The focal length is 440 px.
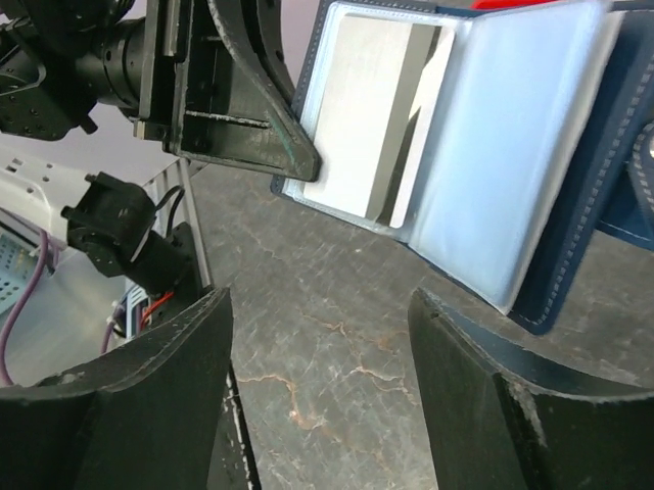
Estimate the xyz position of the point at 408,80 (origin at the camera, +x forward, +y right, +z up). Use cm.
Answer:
(18.7, 3.4, 7.0)

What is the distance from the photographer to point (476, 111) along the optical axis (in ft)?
0.535

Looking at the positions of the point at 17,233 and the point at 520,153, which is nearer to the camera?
the point at 520,153

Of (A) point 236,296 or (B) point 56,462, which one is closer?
(B) point 56,462

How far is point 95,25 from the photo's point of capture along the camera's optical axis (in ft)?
0.870

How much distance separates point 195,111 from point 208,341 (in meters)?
0.158

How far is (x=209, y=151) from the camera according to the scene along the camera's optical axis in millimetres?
244

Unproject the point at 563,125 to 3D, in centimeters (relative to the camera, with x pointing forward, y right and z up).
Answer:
(12.7, 6.8, 3.5)

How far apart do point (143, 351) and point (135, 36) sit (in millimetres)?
237

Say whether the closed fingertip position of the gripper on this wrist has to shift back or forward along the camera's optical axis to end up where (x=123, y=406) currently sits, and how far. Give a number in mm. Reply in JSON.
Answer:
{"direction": "back", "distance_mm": 82}

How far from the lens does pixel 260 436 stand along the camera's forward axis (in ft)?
1.172

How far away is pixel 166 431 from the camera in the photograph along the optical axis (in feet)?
0.276

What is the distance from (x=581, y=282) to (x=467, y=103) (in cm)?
20.0

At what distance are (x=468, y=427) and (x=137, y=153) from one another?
0.778m

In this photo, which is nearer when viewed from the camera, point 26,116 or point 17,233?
point 26,116

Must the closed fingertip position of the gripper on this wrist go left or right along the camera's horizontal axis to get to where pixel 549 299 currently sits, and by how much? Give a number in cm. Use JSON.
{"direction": "right", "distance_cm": 7.3}

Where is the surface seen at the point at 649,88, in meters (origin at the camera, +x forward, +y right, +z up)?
(0.114, 0.084, 0.041)

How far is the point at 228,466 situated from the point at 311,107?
0.291m

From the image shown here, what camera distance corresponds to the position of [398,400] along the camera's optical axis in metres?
0.319

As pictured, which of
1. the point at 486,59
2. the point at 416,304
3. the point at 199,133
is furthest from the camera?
the point at 199,133

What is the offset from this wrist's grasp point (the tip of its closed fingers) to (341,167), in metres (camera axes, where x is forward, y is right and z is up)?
(0.060, 0.009, 0.054)

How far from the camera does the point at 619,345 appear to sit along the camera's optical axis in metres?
0.270

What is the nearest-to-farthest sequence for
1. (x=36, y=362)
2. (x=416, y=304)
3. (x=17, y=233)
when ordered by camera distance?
1. (x=416, y=304)
2. (x=36, y=362)
3. (x=17, y=233)

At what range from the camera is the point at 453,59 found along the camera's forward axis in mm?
175

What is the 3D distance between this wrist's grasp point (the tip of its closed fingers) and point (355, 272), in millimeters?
267

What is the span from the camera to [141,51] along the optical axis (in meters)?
0.254

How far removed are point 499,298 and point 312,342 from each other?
26.3cm
